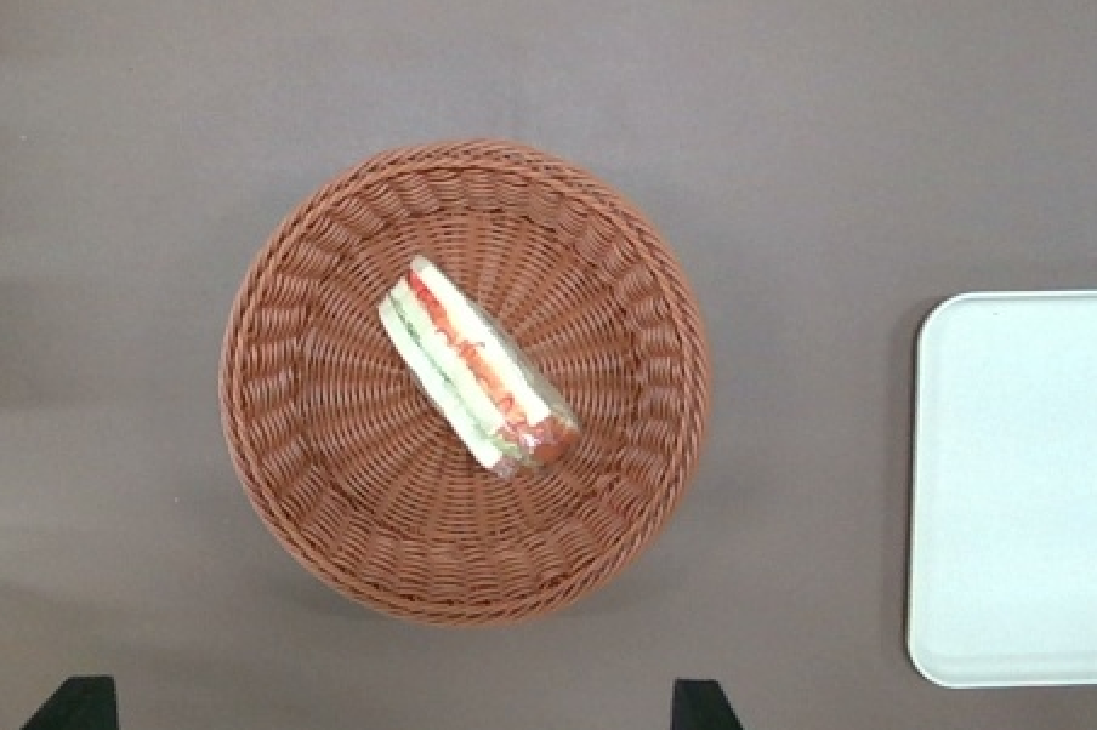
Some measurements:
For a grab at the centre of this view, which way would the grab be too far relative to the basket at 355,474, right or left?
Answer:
Right
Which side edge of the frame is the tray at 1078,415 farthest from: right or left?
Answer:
Left
